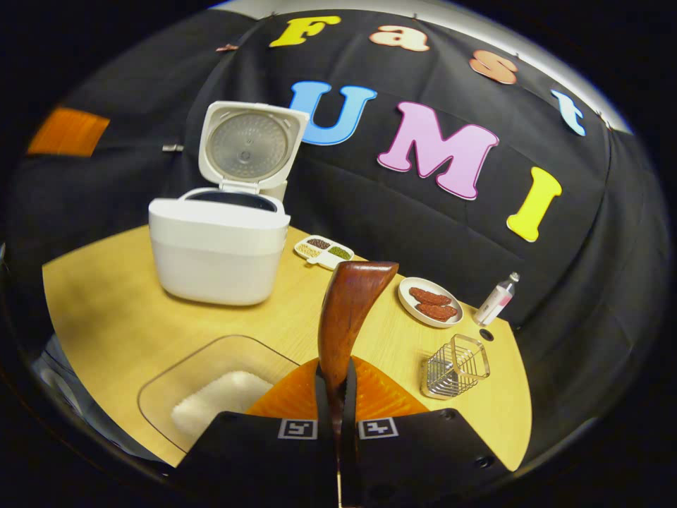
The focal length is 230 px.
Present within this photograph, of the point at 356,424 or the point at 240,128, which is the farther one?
the point at 240,128

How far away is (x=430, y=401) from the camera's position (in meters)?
0.265

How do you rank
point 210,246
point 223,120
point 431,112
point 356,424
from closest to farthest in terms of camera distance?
point 356,424 → point 210,246 → point 223,120 → point 431,112

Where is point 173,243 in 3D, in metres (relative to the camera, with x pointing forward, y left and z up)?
(0.251, 0.230, 0.019)

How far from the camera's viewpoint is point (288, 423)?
0.194 feet

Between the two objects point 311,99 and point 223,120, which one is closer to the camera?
point 223,120

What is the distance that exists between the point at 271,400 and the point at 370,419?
4.7 cm

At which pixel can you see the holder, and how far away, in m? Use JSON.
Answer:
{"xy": [456, 367], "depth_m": 0.251}

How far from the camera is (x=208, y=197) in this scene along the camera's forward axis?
1.385 feet

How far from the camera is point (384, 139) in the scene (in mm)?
637

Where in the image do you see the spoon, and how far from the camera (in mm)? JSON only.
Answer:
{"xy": [347, 310], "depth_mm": 99}

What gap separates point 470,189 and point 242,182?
0.681 metres

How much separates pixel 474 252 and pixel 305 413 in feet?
2.636

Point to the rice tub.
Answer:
[213, 395]

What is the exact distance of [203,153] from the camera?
0.409 metres

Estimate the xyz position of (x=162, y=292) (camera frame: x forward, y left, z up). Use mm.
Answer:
(317, 326, -78)

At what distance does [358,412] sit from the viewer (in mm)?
72

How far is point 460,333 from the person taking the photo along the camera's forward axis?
0.463 m

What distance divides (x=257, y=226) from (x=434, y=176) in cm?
60.0

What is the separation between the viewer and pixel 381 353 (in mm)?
359
